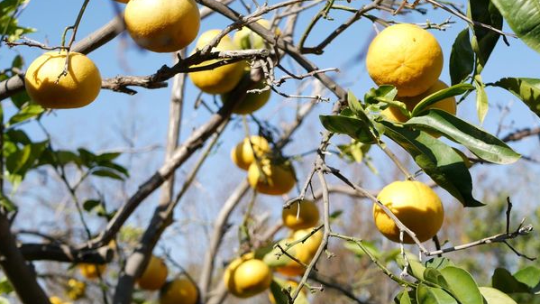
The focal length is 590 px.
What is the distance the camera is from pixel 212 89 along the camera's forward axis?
1.08 m

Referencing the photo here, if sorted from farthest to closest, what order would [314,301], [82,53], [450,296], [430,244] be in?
[314,301], [430,244], [82,53], [450,296]

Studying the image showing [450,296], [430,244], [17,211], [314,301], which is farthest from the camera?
[314,301]

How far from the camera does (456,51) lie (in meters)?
0.70

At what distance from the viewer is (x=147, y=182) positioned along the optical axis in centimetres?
124

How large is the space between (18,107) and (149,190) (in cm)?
34

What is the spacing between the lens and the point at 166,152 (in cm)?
161

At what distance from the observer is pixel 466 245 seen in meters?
0.61

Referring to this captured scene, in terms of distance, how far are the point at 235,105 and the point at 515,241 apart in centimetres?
434

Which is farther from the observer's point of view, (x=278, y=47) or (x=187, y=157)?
(x=187, y=157)

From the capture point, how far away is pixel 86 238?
1.66 m

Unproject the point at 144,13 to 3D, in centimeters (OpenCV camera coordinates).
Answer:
(-13, -15, 63)

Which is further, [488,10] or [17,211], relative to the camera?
[17,211]

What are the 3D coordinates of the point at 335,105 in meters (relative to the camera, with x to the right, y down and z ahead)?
(0.08, -0.06, 0.75)

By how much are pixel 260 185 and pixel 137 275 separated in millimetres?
365

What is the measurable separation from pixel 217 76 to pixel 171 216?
1.59 ft

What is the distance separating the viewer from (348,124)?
59cm

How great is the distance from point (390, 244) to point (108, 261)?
3.11 metres

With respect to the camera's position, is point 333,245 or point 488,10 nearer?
point 488,10

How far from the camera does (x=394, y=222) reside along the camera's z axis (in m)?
0.66

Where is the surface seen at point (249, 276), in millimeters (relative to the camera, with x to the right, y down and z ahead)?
(-46, 279, 1331)

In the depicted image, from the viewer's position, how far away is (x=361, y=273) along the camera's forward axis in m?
2.71

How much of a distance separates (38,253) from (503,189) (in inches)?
286
